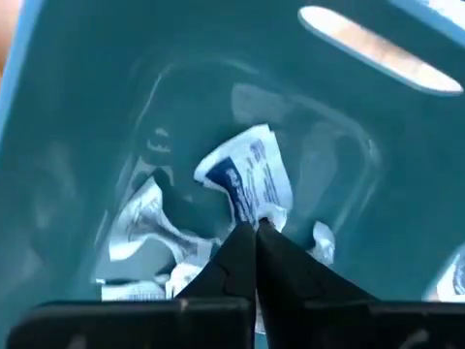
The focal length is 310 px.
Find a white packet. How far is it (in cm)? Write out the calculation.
Location: (240, 170)
Endpoints: (224, 143), (285, 220)
Apparent size = √((285 − 224)² + (220 − 143)²) = 98 px
Real size ≈ 4.7 cm
Depth = focal length × real size ÷ apparent size = 310 × 4.7 ÷ 98 = 14.9 cm
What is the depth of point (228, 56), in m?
0.132
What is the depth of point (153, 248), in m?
0.149
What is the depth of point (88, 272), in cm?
15.0
